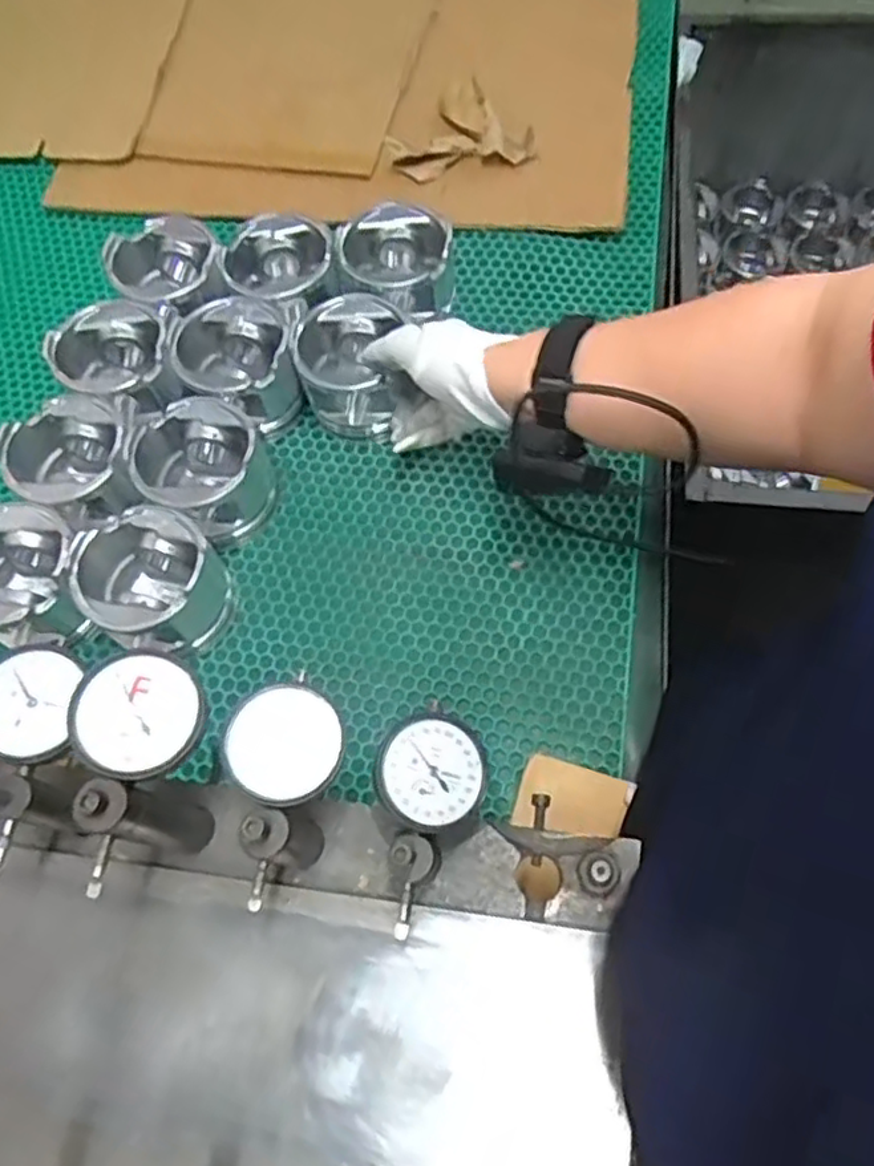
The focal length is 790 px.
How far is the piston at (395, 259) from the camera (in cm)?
68.7
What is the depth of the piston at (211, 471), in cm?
61.2
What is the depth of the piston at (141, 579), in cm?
56.8
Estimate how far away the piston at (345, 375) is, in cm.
66.1
